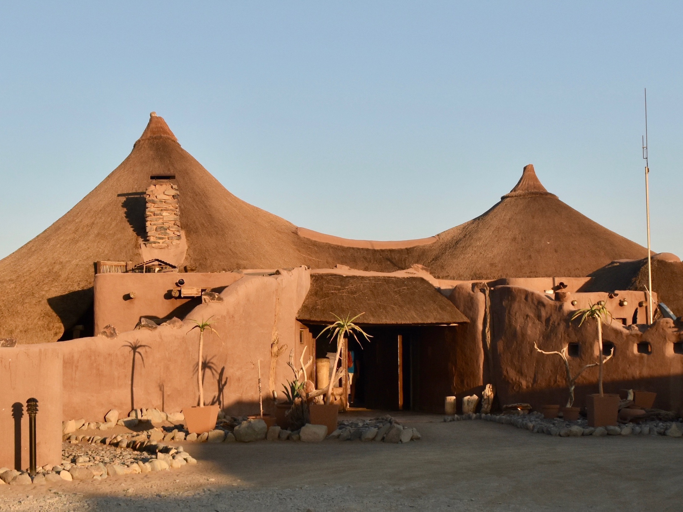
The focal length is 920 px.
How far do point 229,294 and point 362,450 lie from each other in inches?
231

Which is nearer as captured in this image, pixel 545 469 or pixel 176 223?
pixel 545 469

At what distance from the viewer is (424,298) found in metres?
22.6

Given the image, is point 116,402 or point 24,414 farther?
point 116,402

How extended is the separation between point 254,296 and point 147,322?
2.50 metres

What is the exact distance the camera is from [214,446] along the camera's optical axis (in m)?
14.6

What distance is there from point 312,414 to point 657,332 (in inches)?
288

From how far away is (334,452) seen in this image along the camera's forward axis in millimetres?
13930

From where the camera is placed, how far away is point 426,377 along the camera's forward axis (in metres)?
23.4

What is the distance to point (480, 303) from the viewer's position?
21.7 m

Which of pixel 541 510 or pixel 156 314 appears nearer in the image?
pixel 541 510

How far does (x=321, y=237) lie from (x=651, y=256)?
13.7 metres

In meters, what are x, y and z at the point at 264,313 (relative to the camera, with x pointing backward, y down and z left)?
(-19.76, 1.24, 1.67)

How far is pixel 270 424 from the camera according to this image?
52.2ft

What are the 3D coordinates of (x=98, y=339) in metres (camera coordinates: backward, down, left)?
(-16.73, 1.53, 4.47)

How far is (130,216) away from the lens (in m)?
30.6

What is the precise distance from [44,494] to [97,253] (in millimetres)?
18620

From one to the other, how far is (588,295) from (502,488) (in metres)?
12.1

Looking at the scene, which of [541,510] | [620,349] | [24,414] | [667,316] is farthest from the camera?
[667,316]

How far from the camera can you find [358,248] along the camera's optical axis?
38.1 m

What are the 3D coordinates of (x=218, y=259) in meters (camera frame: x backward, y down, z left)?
(-27.80, 0.10, 3.74)

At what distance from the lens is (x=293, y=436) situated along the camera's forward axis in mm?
15307

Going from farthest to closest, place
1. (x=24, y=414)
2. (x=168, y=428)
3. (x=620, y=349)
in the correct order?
(x=620, y=349) → (x=168, y=428) → (x=24, y=414)
